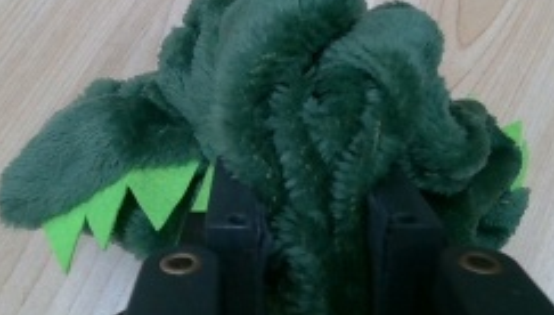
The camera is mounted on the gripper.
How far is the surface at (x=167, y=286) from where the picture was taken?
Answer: Around 67 millimetres.
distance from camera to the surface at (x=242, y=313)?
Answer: Around 80 millimetres.
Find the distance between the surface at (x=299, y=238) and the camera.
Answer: Around 88 millimetres.
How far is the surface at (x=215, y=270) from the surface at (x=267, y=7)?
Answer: Around 46 millimetres.
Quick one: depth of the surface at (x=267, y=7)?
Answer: Around 87 millimetres.
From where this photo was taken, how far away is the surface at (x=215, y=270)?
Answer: Around 71 millimetres.
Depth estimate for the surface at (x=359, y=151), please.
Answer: Around 89 millimetres.
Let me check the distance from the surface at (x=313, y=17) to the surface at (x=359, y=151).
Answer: Around 25 millimetres.
